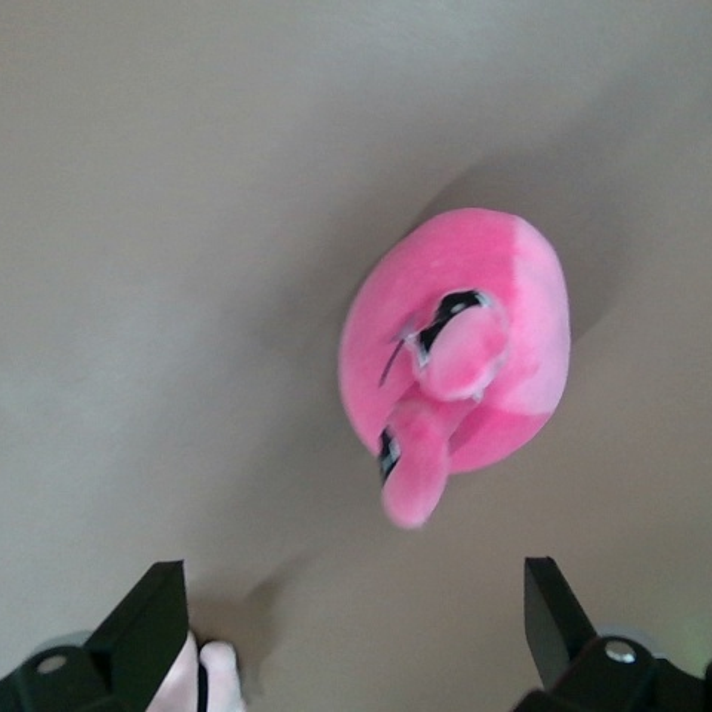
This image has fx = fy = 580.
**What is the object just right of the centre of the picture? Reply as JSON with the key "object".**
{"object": "pink plush toy"}

**Should the end effector go left or right so it's aligned with the pink toy seen at (457, 358)? Reply in plain English.**
Right!

**Operator here: in the gripper camera, should I jog up or down to aim at the pink toy seen at (457, 358)? Reply in plain English.**
The answer is up.

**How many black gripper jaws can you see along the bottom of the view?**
There are two black gripper jaws in view.

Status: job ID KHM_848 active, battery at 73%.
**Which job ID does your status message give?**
KHM_848

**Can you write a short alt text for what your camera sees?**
A pink plush toy lies on a plain greyish surface, with black gripper jaws at the bottom of the view.

